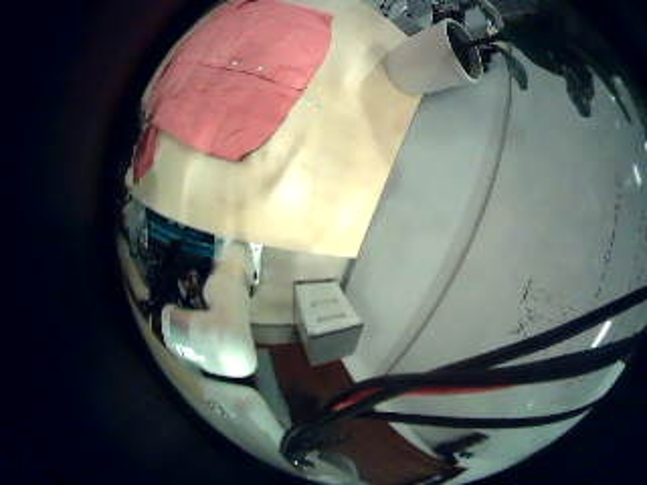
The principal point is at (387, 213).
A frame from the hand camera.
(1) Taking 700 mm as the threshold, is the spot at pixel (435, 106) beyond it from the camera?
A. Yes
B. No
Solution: A. Yes
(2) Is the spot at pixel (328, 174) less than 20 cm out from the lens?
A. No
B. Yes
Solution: A. No
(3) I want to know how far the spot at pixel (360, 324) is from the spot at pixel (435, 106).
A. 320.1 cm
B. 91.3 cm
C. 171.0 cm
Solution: C. 171.0 cm
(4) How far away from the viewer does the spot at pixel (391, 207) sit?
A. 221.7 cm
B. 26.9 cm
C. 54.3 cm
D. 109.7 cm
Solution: D. 109.7 cm
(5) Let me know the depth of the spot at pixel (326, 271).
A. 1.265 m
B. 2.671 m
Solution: A. 1.265 m
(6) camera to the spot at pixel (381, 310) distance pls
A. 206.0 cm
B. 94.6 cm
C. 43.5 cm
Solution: B. 94.6 cm
